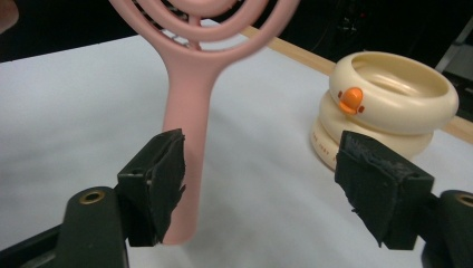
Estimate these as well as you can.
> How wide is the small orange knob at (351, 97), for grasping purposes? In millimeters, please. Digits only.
16
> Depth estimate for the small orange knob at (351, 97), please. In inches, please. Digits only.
7.6
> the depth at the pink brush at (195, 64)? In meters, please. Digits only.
0.113
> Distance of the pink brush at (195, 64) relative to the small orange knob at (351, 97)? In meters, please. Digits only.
0.138
